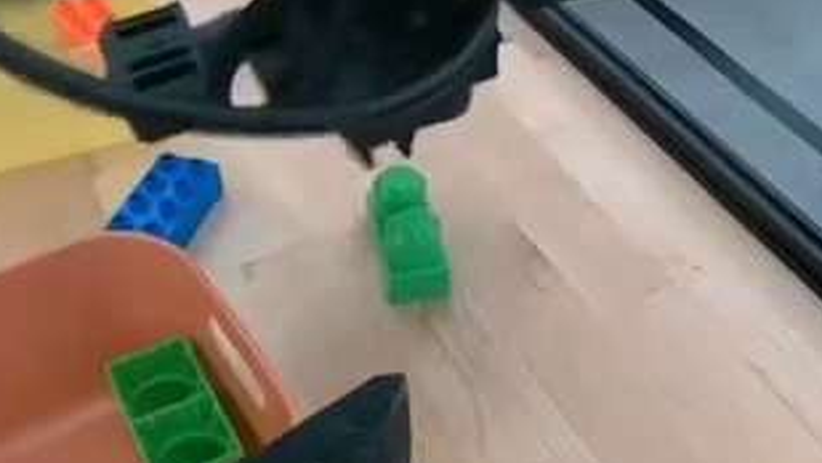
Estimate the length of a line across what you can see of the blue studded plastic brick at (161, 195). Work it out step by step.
Physical span ≈ 3.5 cm
Edges: (140, 181), (201, 223)
Apparent span = sqrt((201 - 140)^2 + (223 - 181)^2) = 74 px
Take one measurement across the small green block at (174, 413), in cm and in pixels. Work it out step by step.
Physical span ≈ 3.1 cm
Edges: (133, 434), (214, 394)
Apparent span = sqrt((214 - 133)^2 + (434 - 394)^2) = 90 px
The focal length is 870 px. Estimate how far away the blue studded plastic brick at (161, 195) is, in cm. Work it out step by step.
Depth = focal length * physical span / apparent span = 870 * 3.5 / 74 = 41.1 cm
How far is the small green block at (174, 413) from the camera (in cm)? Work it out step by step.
Depth = focal length * physical span / apparent span = 870 * 3.1 / 90 = 30.0 cm
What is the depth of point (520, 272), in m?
0.439
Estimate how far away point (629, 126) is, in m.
0.533
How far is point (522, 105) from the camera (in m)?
0.535
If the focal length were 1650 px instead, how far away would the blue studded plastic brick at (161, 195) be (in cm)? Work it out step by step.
Depth = focal length * physical span / apparent span = 1650 * 3.5 / 74 = 78.0 cm
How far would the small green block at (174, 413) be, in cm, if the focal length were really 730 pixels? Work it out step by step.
Depth = focal length * physical span / apparent span = 730 * 3.1 / 90 = 25.1 cm
